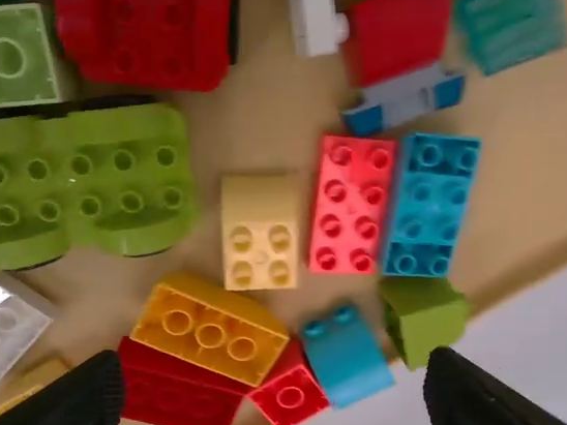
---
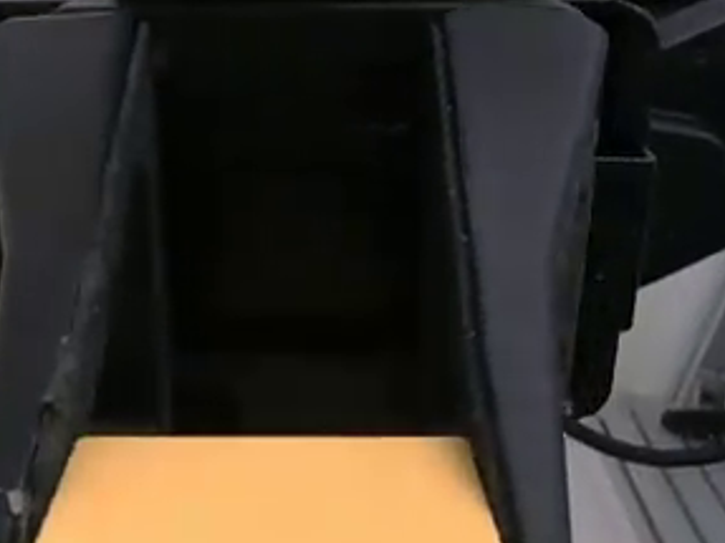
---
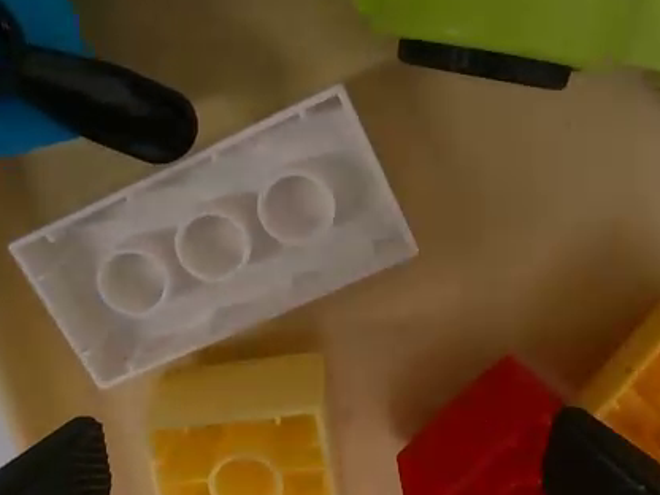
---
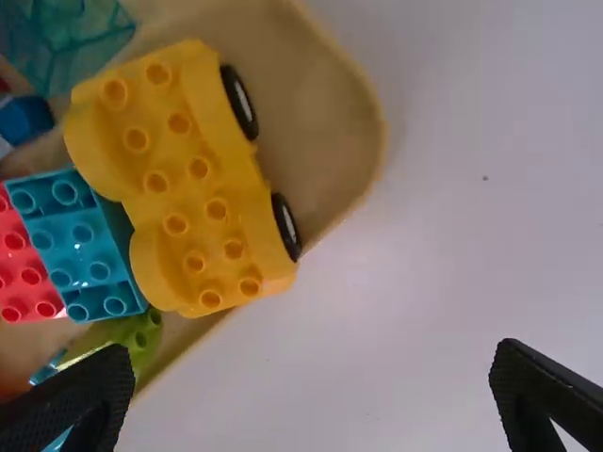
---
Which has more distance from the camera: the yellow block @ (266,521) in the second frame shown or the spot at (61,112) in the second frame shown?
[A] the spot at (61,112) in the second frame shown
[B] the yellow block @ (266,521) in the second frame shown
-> [A]
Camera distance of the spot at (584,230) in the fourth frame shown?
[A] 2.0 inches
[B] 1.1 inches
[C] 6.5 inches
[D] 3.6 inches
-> [C]
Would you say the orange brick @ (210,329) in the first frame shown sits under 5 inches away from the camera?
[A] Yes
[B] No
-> [B]
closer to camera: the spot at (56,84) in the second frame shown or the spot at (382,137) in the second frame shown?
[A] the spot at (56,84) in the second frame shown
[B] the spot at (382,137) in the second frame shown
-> [A]
